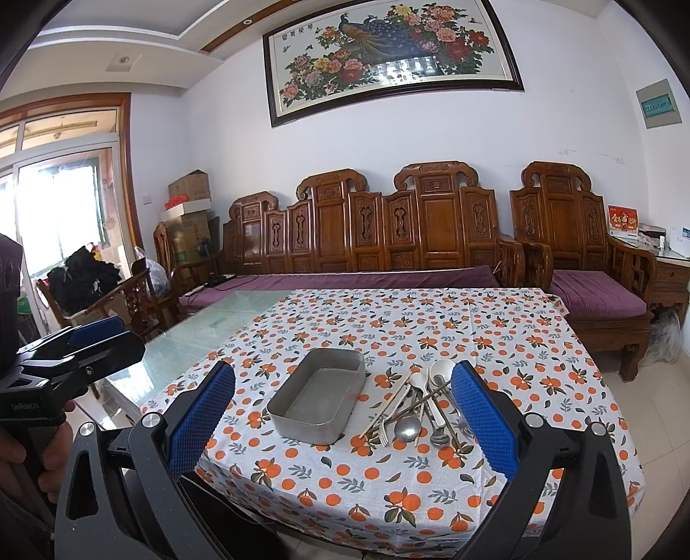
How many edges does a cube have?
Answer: 12 edges
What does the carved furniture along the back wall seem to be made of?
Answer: Dark brown wood
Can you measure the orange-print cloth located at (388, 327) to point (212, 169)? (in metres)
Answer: approximately 2.3 m
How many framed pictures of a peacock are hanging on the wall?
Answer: One
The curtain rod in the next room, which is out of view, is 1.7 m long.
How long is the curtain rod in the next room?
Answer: 1.7 m
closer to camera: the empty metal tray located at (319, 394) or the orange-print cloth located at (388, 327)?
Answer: the empty metal tray
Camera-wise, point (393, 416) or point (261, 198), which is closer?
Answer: point (393, 416)
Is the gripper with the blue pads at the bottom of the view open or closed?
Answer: Open
